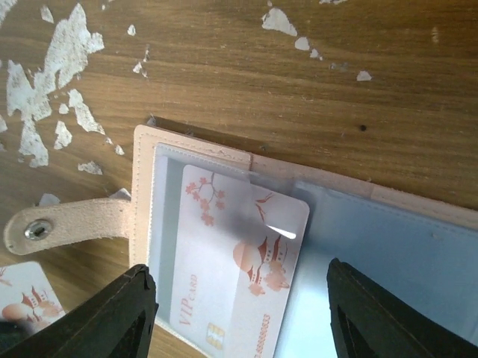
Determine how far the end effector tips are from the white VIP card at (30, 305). 11.0cm.
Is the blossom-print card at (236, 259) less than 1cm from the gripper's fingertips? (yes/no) No.
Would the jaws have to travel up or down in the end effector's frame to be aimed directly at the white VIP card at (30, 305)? Down.
